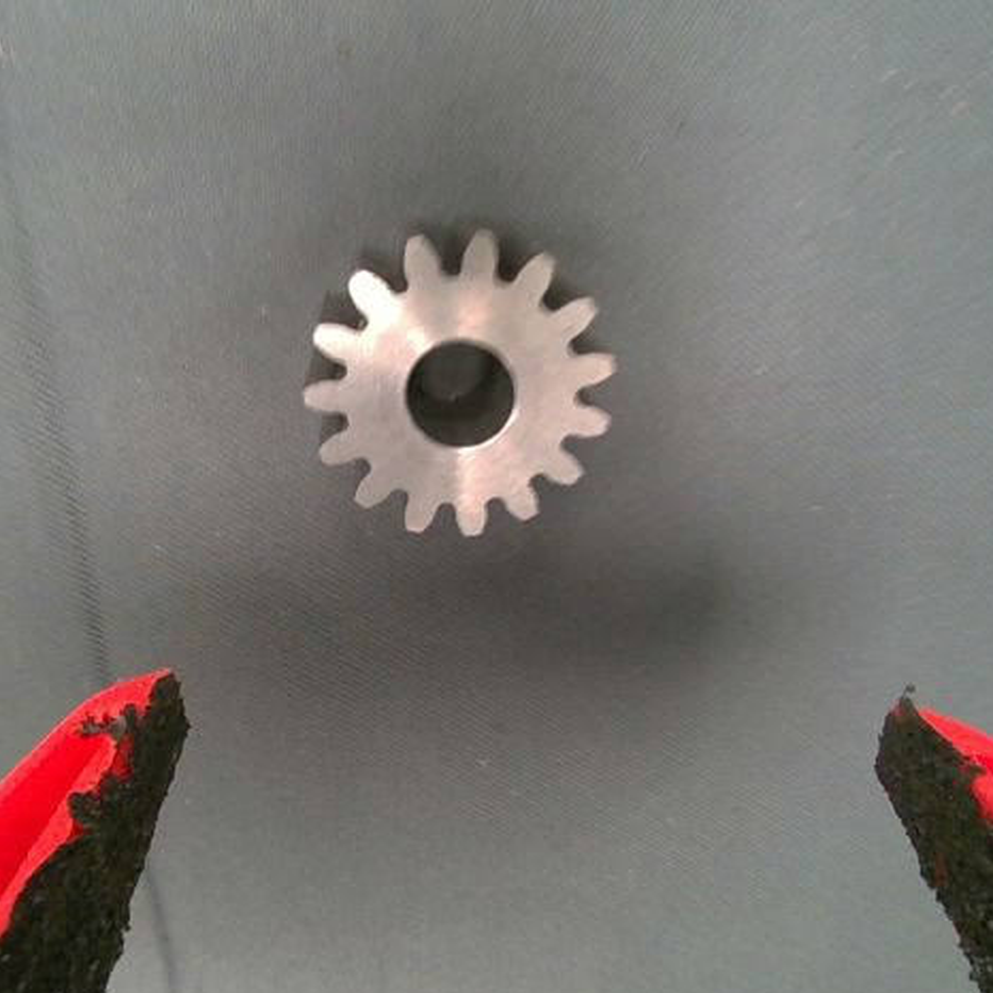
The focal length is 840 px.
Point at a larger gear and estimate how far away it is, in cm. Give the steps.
Position in the image: (480, 310)
Endpoints: (366, 272), (536, 474)
Apparent size = √((536 − 366)² + (474 − 272)²) = 264 px
True size ≈ 3.6 cm
Depth = focal length × true size ÷ apparent size = 840 × 3.6 ÷ 264 = 11.5 cm
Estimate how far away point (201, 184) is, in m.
0.124
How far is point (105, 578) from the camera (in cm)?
14.8
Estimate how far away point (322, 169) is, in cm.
12.5
